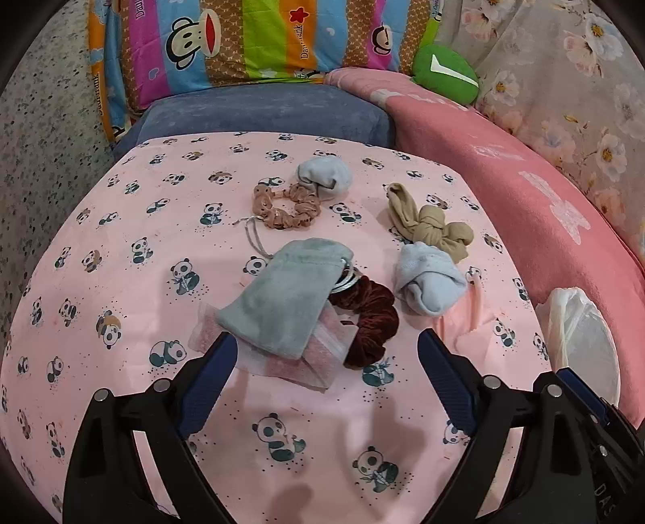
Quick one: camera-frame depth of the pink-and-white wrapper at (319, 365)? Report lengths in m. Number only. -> 0.142
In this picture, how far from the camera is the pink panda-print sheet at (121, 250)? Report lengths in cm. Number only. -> 19.6
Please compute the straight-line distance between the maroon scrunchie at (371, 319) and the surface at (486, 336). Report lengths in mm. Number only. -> 123
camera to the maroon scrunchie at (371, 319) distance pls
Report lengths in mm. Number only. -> 174
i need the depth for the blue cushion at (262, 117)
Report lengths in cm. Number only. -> 48.4
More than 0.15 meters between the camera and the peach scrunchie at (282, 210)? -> Yes.
